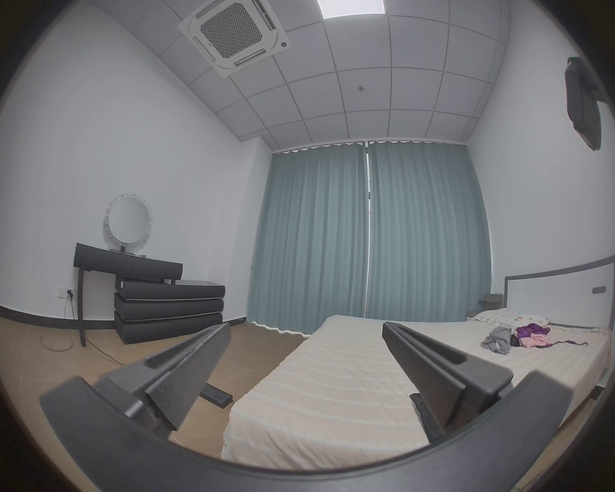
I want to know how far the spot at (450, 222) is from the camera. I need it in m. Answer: 1.69 m
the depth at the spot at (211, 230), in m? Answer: 2.13 m
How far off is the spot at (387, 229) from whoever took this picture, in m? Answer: 1.93 m
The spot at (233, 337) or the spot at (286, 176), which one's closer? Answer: the spot at (233, 337)
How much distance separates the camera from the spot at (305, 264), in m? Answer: 2.18 m
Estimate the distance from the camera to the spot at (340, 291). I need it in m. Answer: 1.96 m
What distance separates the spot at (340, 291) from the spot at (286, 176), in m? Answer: 1.96 m
